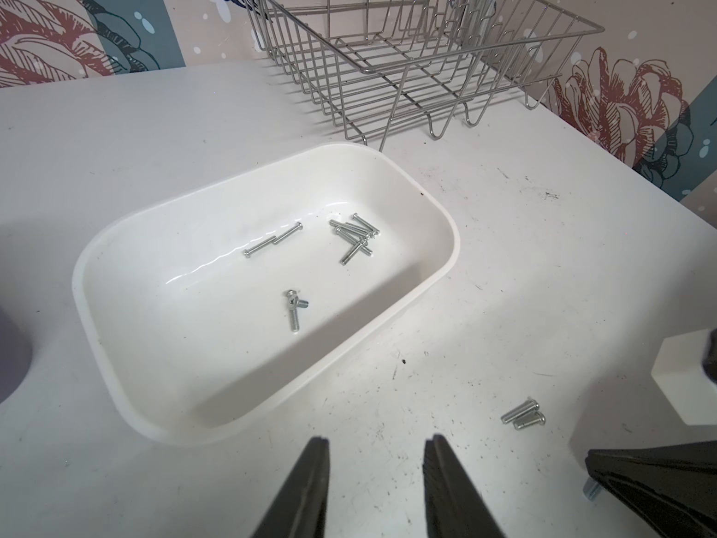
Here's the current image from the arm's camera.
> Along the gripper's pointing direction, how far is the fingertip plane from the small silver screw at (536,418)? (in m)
0.11 metres
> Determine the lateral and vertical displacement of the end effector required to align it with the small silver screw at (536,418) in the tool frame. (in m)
right: 0.12 metres and down: 0.12 metres
